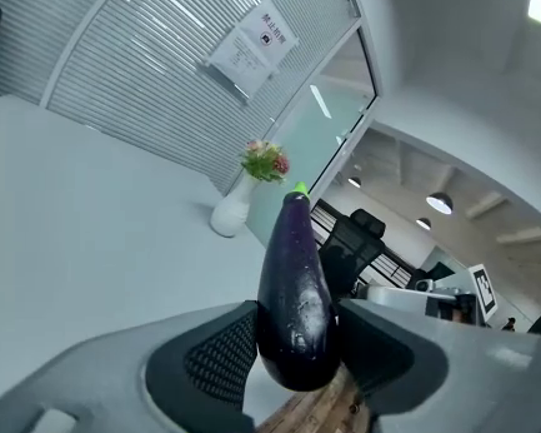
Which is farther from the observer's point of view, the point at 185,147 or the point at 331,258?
the point at 331,258

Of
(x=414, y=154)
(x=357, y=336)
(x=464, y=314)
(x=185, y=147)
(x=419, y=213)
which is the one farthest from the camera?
(x=419, y=213)

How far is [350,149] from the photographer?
1934mm

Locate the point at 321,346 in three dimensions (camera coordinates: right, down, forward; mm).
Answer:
(26, 71, 89)

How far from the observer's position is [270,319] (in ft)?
0.333

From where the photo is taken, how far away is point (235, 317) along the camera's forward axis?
0.299 feet

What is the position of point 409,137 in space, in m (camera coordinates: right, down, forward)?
(1.480, -0.874, 1.610)

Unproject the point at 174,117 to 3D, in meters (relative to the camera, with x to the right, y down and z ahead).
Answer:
(-0.476, -0.469, 0.819)

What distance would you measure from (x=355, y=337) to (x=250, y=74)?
3.821 ft

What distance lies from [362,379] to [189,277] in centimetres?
35.7

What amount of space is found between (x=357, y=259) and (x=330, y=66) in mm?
1798

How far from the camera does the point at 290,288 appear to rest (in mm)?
106

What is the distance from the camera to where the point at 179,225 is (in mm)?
493

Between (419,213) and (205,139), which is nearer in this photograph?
(205,139)

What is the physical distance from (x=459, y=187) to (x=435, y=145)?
2.886 m

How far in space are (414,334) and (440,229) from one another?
20.550 ft

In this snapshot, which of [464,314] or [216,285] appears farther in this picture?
[216,285]

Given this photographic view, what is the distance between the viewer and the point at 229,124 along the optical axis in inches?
39.87

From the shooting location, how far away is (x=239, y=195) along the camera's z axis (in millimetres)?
553

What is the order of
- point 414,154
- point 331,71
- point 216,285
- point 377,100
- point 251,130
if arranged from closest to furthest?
point 216,285
point 251,130
point 331,71
point 377,100
point 414,154

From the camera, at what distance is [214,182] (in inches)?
46.44

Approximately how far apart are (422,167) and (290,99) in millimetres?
4044

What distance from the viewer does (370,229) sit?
1.563 metres
